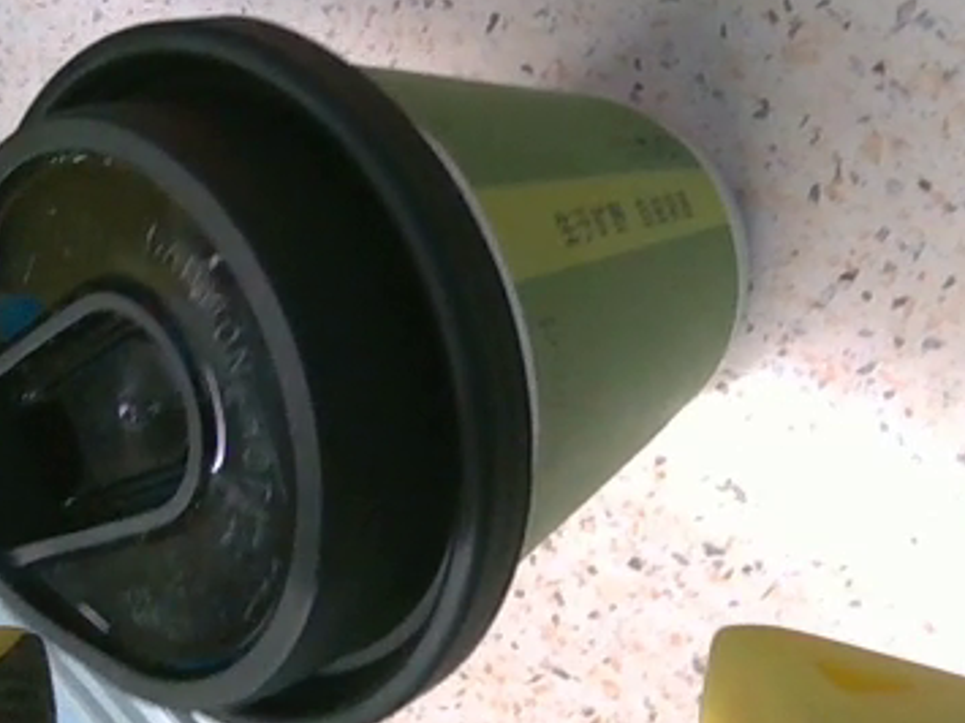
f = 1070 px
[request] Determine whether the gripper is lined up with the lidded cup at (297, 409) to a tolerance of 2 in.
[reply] yes
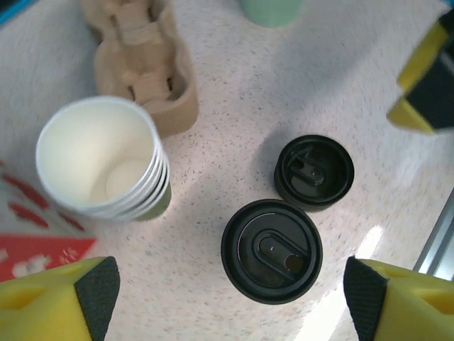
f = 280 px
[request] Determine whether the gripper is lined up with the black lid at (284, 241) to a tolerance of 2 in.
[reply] no
